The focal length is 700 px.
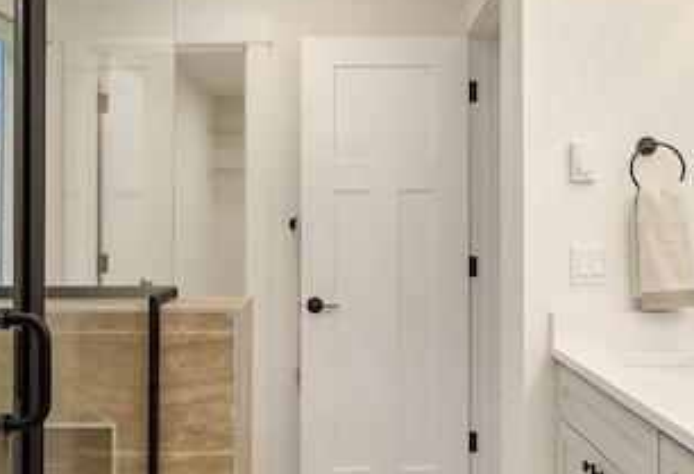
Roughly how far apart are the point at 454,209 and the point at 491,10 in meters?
0.82

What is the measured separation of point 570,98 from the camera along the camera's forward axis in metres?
2.17

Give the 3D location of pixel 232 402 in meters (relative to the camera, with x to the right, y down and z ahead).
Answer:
(-0.28, 0.41, 1.71)

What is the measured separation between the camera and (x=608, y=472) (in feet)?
5.38

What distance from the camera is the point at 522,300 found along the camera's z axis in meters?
2.14

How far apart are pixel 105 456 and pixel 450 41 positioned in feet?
7.43

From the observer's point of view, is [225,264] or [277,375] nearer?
[277,375]

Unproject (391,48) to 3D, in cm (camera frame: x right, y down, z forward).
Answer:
(19, -81, 308)

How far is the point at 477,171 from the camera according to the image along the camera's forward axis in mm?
3081

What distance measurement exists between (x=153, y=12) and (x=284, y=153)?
4.36 feet

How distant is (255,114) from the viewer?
3.17 m

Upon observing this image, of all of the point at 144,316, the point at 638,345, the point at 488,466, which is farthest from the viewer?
the point at 488,466

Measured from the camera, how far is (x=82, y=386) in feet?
4.79

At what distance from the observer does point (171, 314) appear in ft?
5.65

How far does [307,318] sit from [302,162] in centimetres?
68

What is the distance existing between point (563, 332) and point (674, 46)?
950mm

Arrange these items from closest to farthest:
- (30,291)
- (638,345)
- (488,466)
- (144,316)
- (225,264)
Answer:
(30,291), (144,316), (638,345), (488,466), (225,264)

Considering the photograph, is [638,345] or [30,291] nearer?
[30,291]

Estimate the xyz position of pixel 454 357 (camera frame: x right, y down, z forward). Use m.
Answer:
(0.47, 0.53, 3.03)

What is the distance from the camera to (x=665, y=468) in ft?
4.40

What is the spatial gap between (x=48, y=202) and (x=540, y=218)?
1431 millimetres

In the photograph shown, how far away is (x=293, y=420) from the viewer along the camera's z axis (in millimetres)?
3186

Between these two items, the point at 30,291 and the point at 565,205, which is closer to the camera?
the point at 30,291
